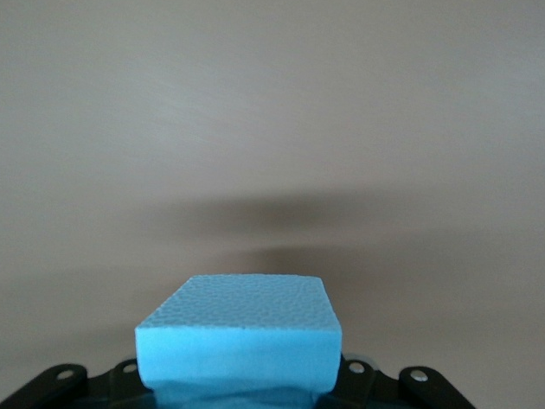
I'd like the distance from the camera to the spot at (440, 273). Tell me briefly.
About 296 mm from the camera.
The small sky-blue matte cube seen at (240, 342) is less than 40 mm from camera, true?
no
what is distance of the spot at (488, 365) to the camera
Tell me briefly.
Estimated at 314 mm.
